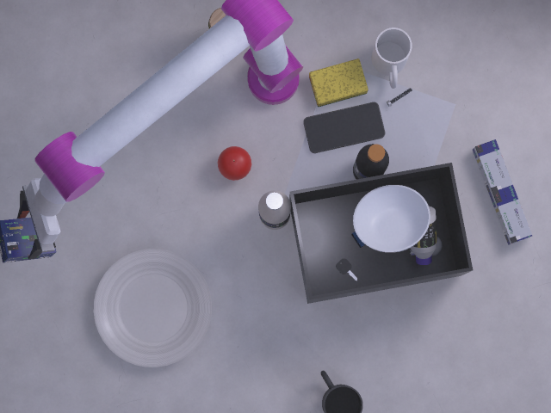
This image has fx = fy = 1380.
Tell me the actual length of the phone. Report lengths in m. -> about 0.15 m
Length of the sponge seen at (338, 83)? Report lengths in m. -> about 0.10 m
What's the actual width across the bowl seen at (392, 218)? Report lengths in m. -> about 0.14 m
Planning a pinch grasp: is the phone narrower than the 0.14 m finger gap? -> yes
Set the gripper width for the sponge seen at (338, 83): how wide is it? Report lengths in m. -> about 0.07 m
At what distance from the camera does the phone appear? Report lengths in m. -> about 2.69 m
